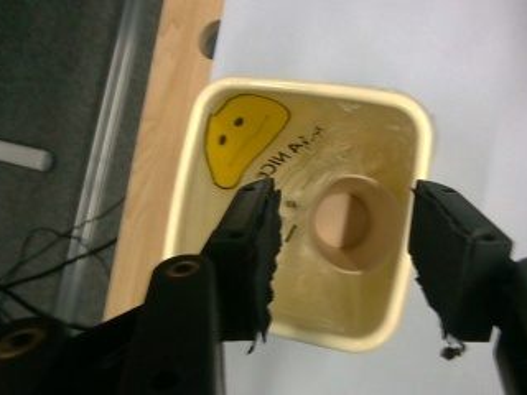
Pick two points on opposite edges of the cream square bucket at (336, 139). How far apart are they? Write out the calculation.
Actual span ≈ 15.7 cm
Edges: (276, 335), (315, 83)
Apparent span = √((315 - 276)² + (335 - 83)²) = 255 px
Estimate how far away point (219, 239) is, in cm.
7.7
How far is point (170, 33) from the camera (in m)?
0.45
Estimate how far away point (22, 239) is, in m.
1.32
